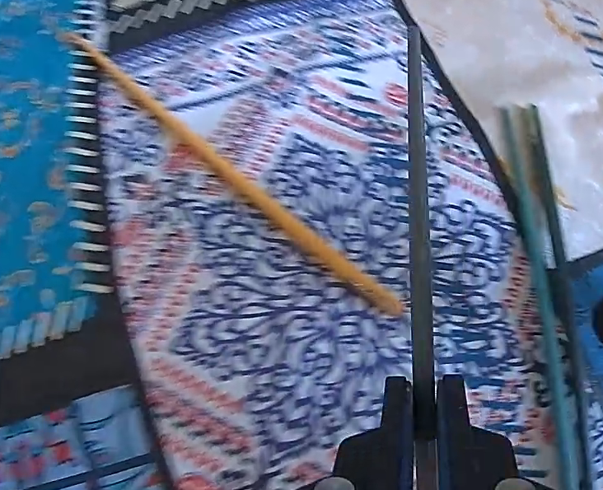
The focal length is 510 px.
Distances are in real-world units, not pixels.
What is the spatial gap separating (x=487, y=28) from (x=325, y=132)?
0.12 metres

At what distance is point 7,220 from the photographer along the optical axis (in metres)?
0.22

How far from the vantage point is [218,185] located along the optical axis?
21.7 cm

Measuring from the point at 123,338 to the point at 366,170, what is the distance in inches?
4.87

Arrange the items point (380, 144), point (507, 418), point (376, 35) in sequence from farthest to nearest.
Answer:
point (376, 35)
point (380, 144)
point (507, 418)

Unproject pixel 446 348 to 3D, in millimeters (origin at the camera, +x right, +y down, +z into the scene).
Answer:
(55, 40, 186)

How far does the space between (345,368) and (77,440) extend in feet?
0.37

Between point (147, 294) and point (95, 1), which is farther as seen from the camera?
point (95, 1)

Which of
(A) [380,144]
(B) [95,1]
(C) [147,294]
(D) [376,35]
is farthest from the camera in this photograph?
(B) [95,1]

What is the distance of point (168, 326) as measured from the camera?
19.5 centimetres

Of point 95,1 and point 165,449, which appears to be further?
point 95,1

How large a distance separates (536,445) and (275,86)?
197 mm

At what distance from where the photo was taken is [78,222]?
21.5 cm

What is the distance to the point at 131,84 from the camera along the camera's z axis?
0.23 metres

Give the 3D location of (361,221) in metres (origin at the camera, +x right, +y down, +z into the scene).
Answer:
(0.025, -0.010, 0.208)

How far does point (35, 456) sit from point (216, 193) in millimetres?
136

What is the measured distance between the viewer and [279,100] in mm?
232

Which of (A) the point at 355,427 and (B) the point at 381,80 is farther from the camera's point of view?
(B) the point at 381,80

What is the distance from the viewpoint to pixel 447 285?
195 millimetres

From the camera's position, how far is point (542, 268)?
19.6 centimetres

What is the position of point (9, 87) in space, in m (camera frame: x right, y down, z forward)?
(-0.176, -0.090, 0.251)

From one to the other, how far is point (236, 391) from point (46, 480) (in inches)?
3.64

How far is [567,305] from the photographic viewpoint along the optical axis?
189mm
